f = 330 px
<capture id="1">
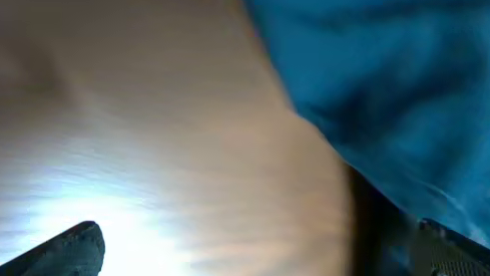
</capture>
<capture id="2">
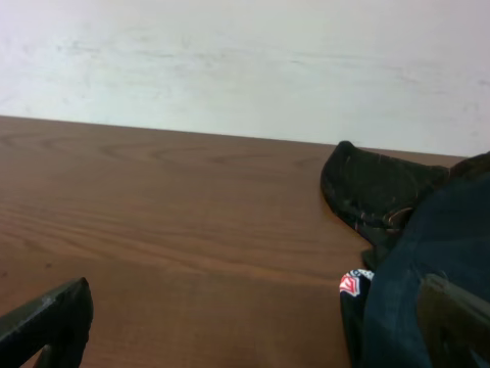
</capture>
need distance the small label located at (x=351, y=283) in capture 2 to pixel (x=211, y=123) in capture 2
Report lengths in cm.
40.2 centimeters
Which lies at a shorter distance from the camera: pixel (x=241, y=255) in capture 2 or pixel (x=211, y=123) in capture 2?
pixel (x=241, y=255) in capture 2
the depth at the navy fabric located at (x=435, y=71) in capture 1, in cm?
24.3 centimeters
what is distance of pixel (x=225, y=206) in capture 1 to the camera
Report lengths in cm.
19.0 centimeters
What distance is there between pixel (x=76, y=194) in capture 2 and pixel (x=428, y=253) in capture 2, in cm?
42.5 centimeters
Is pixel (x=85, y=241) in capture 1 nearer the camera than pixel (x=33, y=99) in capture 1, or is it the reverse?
pixel (x=85, y=241) in capture 1
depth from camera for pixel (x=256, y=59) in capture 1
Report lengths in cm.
18.5 centimeters
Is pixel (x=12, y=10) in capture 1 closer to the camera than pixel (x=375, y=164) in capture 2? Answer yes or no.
yes
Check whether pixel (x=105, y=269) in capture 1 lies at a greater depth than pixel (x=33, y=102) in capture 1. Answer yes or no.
yes
